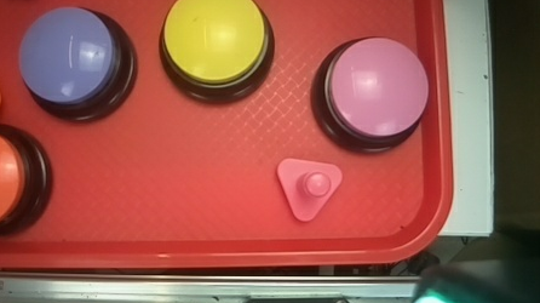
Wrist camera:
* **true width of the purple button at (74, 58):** 0.068 metres.
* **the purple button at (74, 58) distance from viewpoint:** 0.264 metres.
